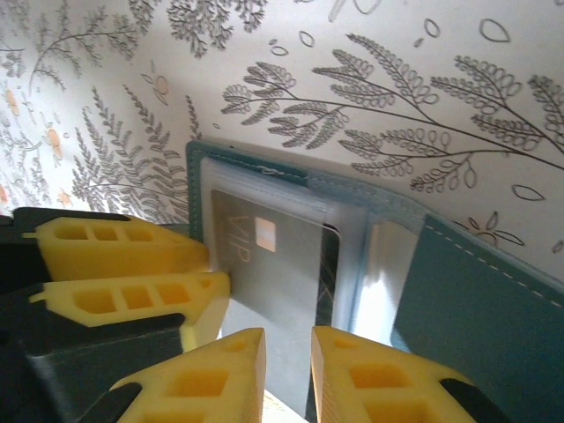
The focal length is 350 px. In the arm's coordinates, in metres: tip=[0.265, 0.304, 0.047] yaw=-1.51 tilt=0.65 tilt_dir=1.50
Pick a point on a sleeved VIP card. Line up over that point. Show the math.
Sleeved VIP card: at (278, 257)
Spot straight below the gripper: (332, 300)
Error right in the image ≈ -0.021 m
Error up in the image ≈ 0.008 m
Image right, in the arm's axes = (cos(yaw), sin(yaw)) = (cos(-1.51), sin(-1.51)) = (0.061, -0.998)
Image up, in the arm's axes = (-sin(yaw), cos(yaw)) = (0.998, 0.061)
Move = error right × image right + error up × image up = -0.021 × (0.061, -0.998) + 0.008 × (0.998, 0.061) = (0.007, 0.021) m
New position = tip + move = (0.265, 0.304) + (0.007, 0.021) = (0.272, 0.325) m
Distance to move = √(0.007² + 0.021²) = 0.022 m
Lined up before moving (within 0.02 m)? 0.022 ≥ 0.02, so no
